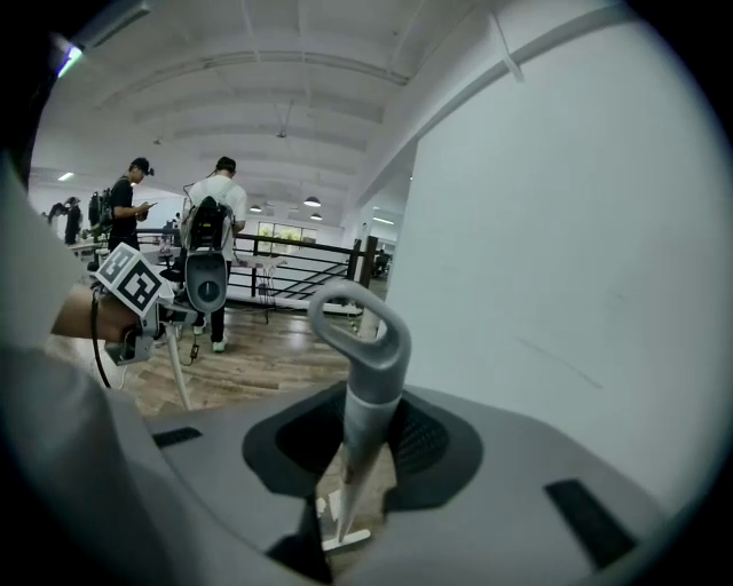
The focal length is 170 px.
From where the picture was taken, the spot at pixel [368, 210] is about 418.1 cm away.
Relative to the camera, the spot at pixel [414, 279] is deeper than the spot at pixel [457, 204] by 35.0 cm.
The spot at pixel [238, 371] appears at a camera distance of 110.4 cm.
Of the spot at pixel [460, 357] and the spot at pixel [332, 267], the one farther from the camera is the spot at pixel [332, 267].
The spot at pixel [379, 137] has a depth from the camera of 224.9 cm.
